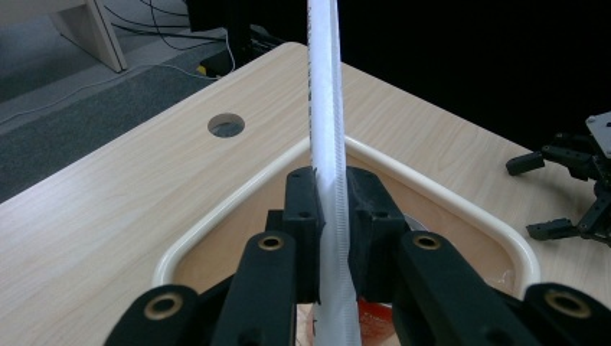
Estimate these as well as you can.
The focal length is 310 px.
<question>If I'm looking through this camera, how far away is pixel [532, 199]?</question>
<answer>around 39.5 centimetres</answer>
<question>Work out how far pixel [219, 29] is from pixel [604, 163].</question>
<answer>around 191.1 centimetres</answer>
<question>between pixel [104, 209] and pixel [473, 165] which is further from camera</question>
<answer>pixel [473, 165]</answer>
